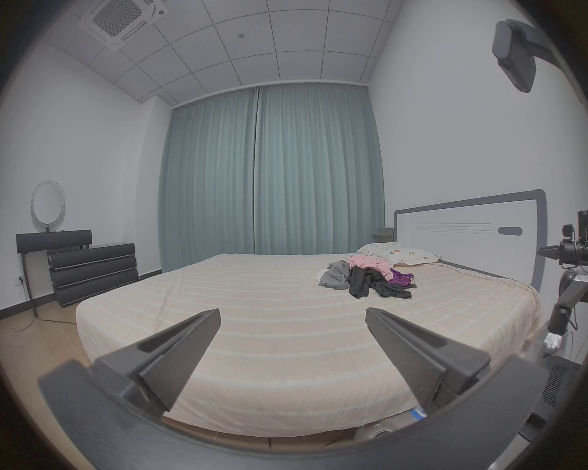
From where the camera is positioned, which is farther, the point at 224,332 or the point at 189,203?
the point at 189,203

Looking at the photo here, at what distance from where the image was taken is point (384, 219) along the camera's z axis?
1.905 metres

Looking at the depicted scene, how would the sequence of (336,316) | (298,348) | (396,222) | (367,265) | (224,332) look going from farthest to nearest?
(396,222) > (367,265) > (336,316) > (224,332) > (298,348)

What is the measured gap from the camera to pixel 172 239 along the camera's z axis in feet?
6.701

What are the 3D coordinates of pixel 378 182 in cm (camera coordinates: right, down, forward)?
(111.0, -68.7, 187.8)

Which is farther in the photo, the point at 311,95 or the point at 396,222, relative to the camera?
the point at 311,95

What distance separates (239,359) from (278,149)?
2.138 metres

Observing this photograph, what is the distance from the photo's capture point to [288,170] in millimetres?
1917

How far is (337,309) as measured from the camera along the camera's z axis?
513 mm

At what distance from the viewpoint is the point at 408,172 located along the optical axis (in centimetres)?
132.6

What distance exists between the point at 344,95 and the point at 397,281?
8.484 feet

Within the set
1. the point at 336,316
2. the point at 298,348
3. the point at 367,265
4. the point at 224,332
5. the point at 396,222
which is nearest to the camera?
the point at 298,348

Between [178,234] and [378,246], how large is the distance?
8.436 ft

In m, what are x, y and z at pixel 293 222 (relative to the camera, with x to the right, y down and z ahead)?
(0.001, -0.147, 1.949)

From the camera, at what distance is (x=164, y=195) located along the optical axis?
2.017 metres

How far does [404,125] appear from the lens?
4.020 feet

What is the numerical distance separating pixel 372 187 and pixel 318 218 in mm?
828

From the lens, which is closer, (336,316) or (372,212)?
(336,316)

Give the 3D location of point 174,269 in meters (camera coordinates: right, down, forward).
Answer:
(-1.837, 0.528, 2.062)

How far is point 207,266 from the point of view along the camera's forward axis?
1133 mm

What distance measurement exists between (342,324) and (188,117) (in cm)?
326.8

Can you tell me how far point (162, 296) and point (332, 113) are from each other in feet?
8.543

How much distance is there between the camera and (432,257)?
37.27 inches
